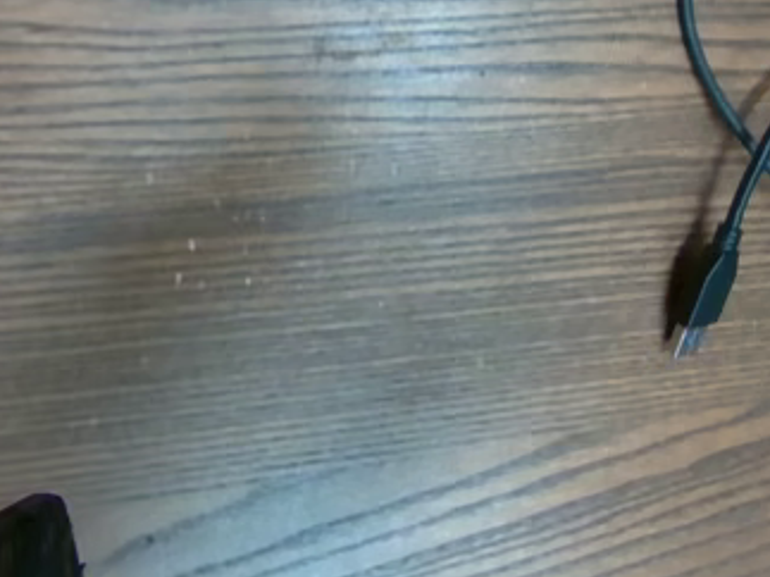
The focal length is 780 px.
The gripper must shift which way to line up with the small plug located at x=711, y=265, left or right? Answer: right
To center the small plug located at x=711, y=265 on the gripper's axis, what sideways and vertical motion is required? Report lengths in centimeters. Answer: right by 8.3cm; down by 3.9cm
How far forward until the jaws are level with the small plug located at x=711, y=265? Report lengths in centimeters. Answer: roughly 15.5cm
